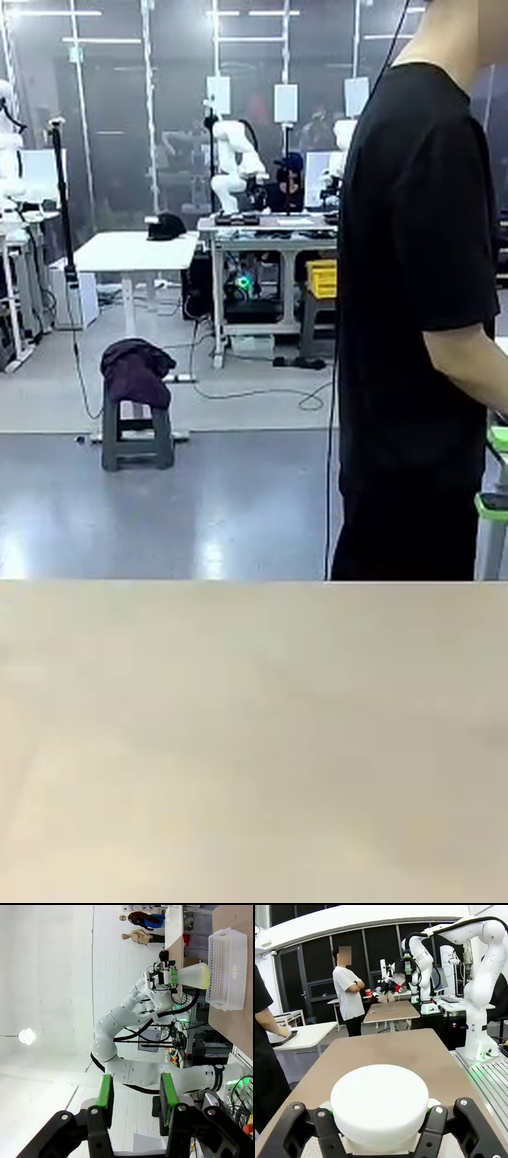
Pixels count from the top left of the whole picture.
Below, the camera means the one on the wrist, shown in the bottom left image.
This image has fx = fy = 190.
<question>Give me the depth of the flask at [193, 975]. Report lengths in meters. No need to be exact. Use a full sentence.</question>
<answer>The z-distance from the camera to the flask at [193, 975] is 0.66 meters.</answer>
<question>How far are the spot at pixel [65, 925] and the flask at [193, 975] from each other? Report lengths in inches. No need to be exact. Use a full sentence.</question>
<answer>The flask at [193, 975] lies at a distance from the spot at pixel [65, 925] of about 162 inches.</answer>
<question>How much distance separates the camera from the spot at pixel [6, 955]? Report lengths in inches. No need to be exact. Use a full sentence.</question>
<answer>The distance from the camera to the spot at pixel [6, 955] is 145 inches.</answer>
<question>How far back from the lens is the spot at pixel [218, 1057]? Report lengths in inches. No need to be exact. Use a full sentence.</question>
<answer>The camera is separated from the spot at pixel [218, 1057] by 85 inches.</answer>
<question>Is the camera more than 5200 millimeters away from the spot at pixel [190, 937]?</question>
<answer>No.</answer>
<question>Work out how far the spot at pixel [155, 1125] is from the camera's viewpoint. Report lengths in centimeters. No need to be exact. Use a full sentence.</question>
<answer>The distance between the lens and the spot at pixel [155, 1125] is 269 centimeters.</answer>
